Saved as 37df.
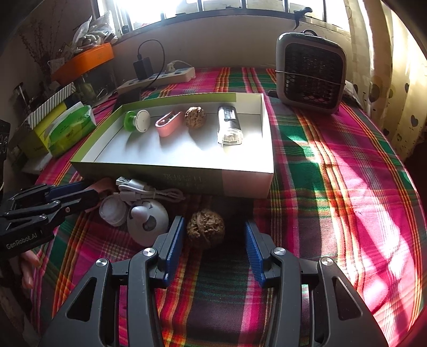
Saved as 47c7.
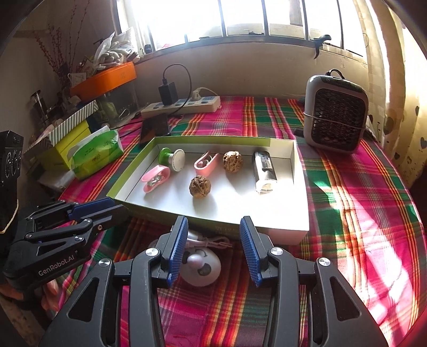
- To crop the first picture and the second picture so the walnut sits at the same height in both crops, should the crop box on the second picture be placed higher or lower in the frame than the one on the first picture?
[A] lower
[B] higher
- A
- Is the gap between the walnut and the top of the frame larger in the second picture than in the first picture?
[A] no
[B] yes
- B
